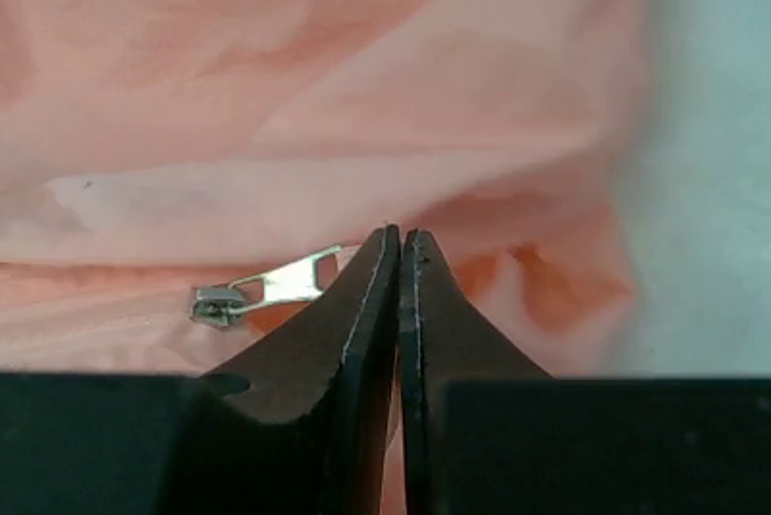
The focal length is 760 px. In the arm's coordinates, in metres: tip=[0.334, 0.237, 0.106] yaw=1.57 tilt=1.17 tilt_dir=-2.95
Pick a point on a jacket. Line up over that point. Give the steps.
Jacket: pixel (263, 20)
Spot straight below the gripper: (501, 277)
Gap right in the picture: about -0.084 m
Gap up in the picture: about 0.089 m
Picture right, in the arm's axes = (cos(yaw), sin(yaw)) = (cos(1.57), sin(1.57)) = (0.001, 1.000)
Picture up, in the arm's axes = (-sin(yaw), cos(yaw)) = (-1.000, 0.001)
Move = gap right * picture right + gap up * picture up = -0.084 * (0.001, 1.000) + 0.089 * (-1.000, 0.001) = (-0.089, -0.084) m
Target = tip + move = (0.334, 0.237) + (-0.089, -0.084) = (0.245, 0.153) m
Length of the move = sqrt((-0.089)^2 + (-0.084)^2) = 0.122 m
Already lined up (within 0.02 m)? 0.122 >= 0.02, so no
